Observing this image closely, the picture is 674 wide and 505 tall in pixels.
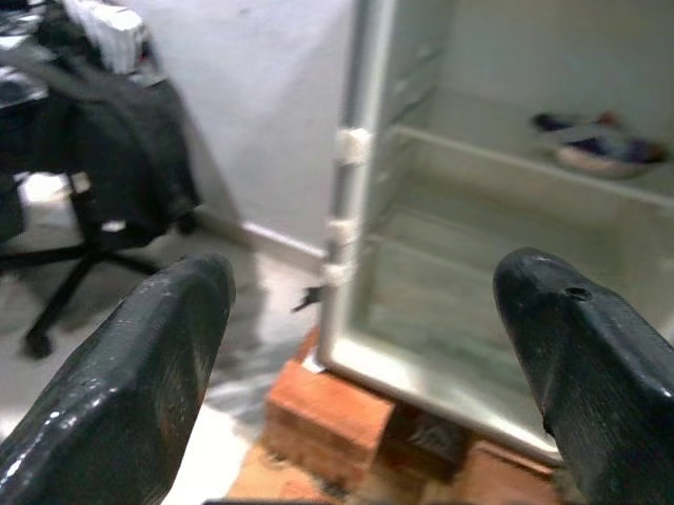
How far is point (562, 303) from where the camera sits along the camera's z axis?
0.243ft

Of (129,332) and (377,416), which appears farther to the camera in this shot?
(377,416)

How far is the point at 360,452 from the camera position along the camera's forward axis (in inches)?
27.44

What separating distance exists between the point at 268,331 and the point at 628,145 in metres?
0.834

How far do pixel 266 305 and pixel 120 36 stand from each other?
0.692m

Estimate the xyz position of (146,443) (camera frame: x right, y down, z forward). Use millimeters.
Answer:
(-28, 28, 63)

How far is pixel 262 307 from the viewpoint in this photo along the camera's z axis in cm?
112.7

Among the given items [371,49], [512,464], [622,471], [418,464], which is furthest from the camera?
[418,464]

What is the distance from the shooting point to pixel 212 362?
91 mm

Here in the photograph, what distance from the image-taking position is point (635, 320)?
0.067m

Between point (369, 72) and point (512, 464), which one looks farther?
point (512, 464)

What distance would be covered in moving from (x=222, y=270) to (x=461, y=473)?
78.4 cm

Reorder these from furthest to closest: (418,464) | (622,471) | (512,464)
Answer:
(418,464) > (512,464) > (622,471)

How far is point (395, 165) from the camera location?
0.670 metres

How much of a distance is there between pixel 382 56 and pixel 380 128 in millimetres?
93

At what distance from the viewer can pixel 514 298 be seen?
9.1cm

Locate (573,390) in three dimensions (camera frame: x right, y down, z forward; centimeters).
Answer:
(3.9, 2.3, 7.2)

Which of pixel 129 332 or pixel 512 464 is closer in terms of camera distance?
pixel 129 332

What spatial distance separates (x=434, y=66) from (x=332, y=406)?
574 mm

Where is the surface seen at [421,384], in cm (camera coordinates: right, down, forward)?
(13.6, 21.5, 71.5)

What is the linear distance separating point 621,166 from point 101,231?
79.5cm

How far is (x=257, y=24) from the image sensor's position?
0.918m

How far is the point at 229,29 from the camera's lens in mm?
954
